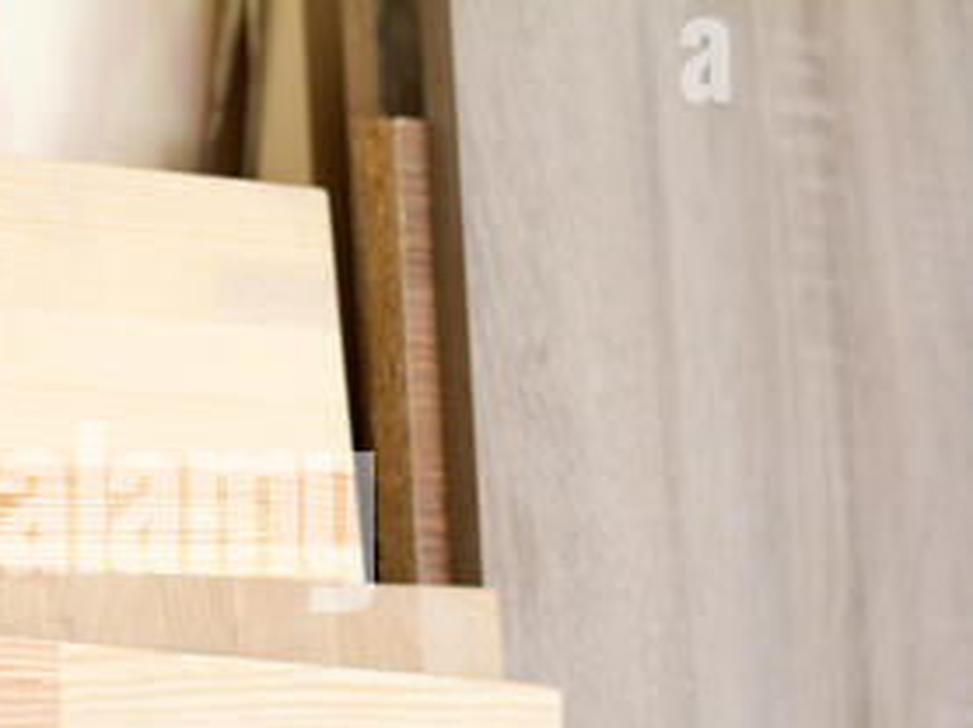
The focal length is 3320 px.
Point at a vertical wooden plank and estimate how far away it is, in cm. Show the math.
Location: (400, 348)
Opposite edges: (386, 120), (418, 582)
Size in the image = √((418 − 386)² + (582 − 120)²) = 463 px
Real size ≈ 23.0 cm
Depth = focal length × real size / size in the image = 3320 × 23.0 / 463 = 164.9 cm
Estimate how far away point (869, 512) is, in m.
1.756
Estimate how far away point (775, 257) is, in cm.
174.1
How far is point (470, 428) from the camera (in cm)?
162.8
